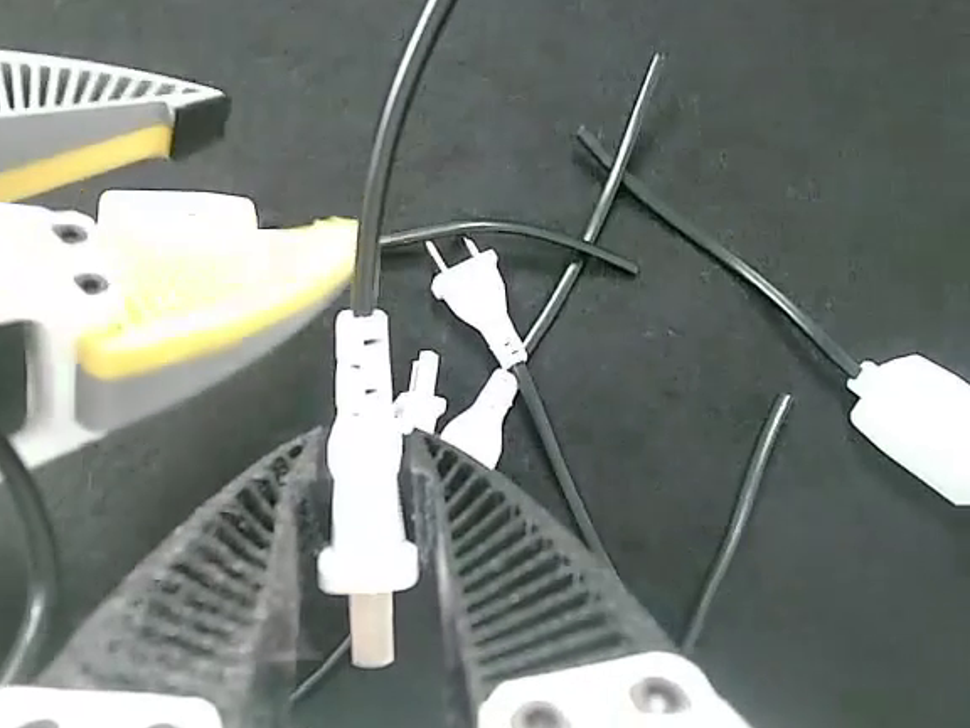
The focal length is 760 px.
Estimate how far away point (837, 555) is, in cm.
25.0
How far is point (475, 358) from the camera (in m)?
0.261
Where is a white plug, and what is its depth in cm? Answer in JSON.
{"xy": [356, 374], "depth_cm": 12.9}
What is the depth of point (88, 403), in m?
0.129
